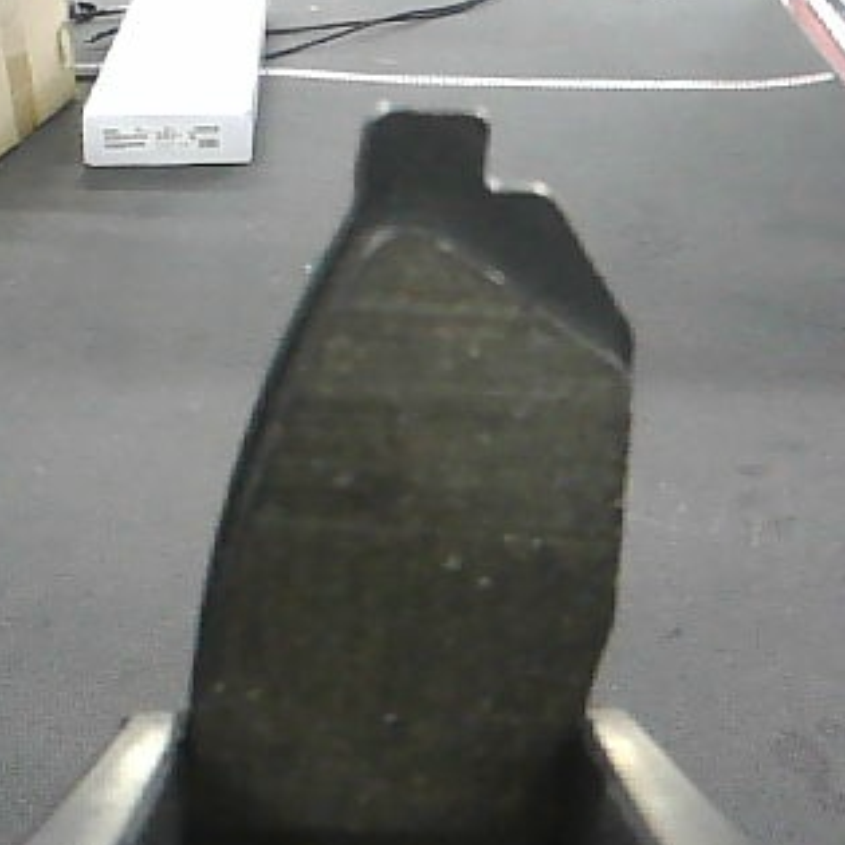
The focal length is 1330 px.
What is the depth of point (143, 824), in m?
0.103
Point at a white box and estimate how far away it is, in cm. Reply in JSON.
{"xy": [170, 103], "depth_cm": 109.7}
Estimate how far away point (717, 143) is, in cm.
114.2
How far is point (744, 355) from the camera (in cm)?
80.8
